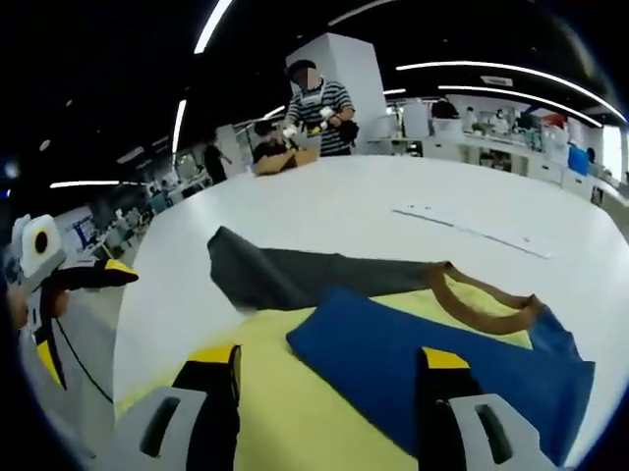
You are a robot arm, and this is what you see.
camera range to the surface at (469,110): 136.4 inches
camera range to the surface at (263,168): 43.2 inches
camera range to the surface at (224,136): 173.6 inches
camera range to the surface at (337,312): 7.5 inches
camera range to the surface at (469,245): 9.6 inches
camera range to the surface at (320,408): 4.4 inches
